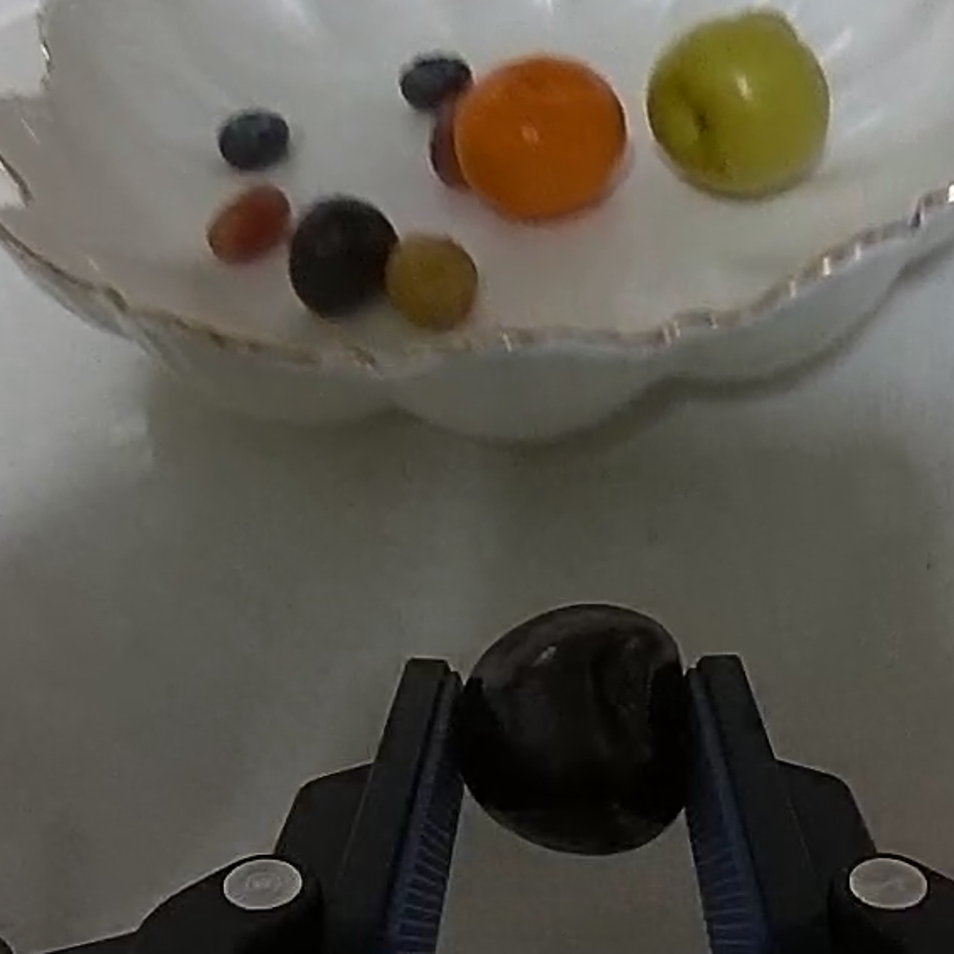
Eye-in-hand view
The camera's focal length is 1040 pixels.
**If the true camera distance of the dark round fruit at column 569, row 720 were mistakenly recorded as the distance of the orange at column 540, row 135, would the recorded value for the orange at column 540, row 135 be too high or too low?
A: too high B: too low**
B: too low

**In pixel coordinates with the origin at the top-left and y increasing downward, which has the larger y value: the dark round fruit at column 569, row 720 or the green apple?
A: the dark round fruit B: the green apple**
A: the dark round fruit

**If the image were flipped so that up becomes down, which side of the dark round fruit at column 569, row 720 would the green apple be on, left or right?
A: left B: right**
B: right

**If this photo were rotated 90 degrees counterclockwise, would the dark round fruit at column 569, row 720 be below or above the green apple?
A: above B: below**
B: below

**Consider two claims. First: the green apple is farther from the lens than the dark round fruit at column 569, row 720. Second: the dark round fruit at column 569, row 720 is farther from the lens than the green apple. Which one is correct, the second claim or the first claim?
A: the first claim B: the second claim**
A: the first claim

